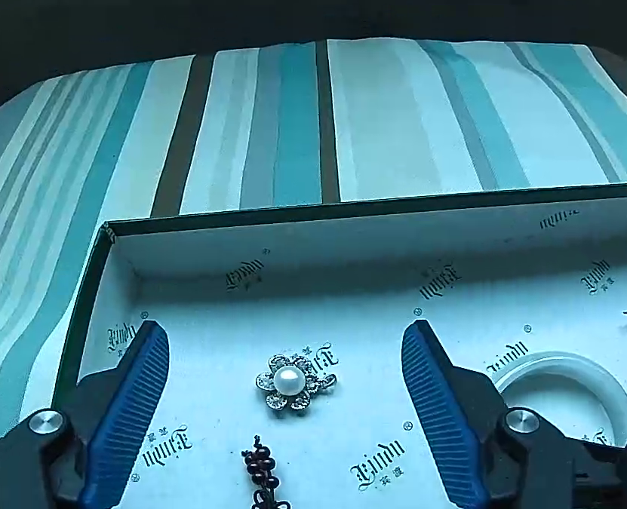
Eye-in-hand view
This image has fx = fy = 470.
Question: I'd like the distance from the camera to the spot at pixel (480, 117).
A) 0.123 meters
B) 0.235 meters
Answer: B)

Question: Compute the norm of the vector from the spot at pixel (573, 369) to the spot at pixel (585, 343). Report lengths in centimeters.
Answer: 1.7 centimeters

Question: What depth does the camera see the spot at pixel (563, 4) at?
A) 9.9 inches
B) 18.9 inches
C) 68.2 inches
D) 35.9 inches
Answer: B)

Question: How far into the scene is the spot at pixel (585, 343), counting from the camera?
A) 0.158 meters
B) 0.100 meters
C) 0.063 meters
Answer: A)

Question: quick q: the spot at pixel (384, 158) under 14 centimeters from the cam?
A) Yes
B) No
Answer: B)

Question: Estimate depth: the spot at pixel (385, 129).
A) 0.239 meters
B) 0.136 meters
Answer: A)

